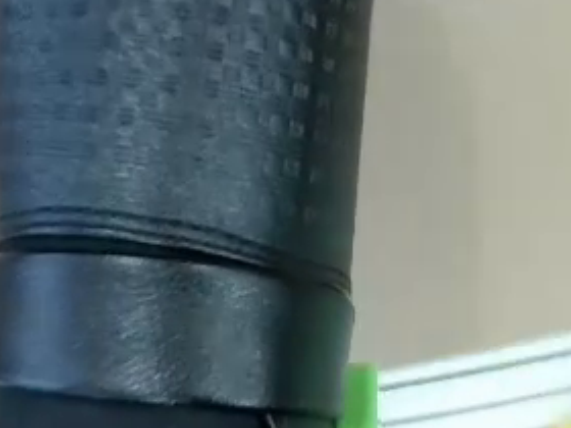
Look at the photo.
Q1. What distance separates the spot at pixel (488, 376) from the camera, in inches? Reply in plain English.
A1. The distance from the camera to the spot at pixel (488, 376) is 18.3 in.

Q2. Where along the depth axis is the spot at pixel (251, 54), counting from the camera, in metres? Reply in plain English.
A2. The spot at pixel (251, 54) is at a depth of 0.109 m.

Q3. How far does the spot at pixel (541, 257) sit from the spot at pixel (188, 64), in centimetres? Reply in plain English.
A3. The actual distance between the spot at pixel (188, 64) and the spot at pixel (541, 257) is close to 21.3 cm.

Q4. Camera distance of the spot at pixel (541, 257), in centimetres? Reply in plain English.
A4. The depth of the spot at pixel (541, 257) is 28.1 cm.

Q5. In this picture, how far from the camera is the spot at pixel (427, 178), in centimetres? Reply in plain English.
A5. The distance between the lens and the spot at pixel (427, 178) is 27.5 cm.

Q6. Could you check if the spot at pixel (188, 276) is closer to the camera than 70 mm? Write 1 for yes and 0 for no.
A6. 0

